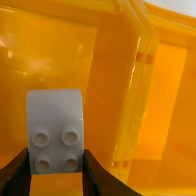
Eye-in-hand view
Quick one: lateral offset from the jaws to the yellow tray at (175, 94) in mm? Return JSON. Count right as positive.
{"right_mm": 136}

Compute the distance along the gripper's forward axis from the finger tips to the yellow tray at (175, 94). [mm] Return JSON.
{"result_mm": 129}

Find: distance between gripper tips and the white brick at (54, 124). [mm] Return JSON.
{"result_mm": 28}

